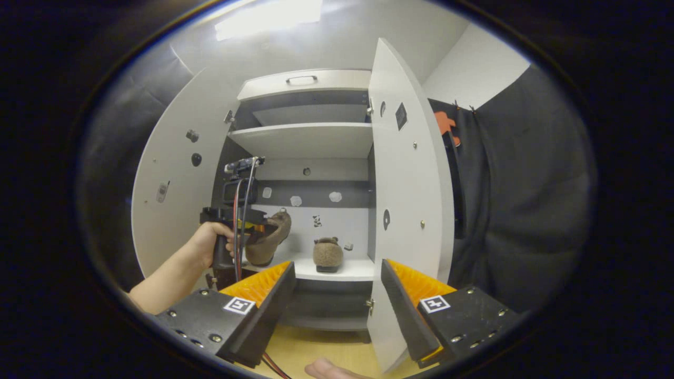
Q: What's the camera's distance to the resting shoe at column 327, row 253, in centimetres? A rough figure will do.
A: roughly 39 centimetres
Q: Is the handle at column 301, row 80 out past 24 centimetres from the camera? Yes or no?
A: yes
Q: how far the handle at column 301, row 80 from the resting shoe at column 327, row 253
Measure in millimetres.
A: roughly 649 millimetres
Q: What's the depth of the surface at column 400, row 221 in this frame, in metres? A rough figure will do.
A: roughly 0.22 metres
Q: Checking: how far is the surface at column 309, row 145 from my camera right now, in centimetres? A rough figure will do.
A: roughly 58 centimetres
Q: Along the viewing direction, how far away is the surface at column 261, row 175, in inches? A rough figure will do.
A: roughly 27 inches
